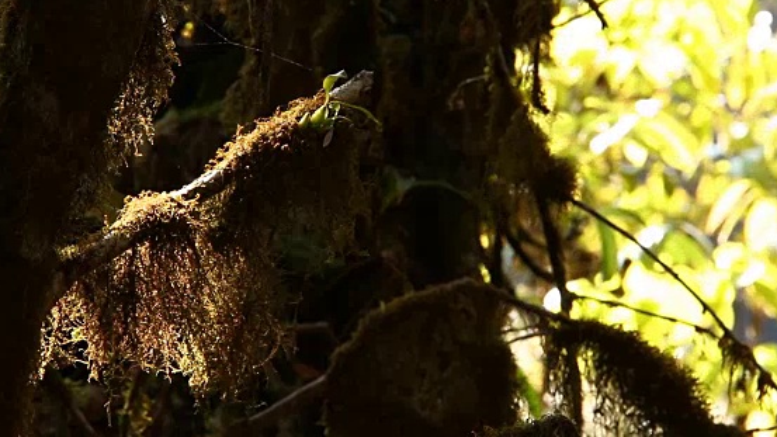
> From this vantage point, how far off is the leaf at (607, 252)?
Depth: 11.3 ft.
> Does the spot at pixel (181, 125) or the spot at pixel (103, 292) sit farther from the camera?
The spot at pixel (181, 125) is the more distant one.
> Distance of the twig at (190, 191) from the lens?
Maybe 6.5 ft.
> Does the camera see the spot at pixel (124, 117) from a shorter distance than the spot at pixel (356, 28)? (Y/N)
Y
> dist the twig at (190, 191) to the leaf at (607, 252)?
Estimated: 5.4 ft.
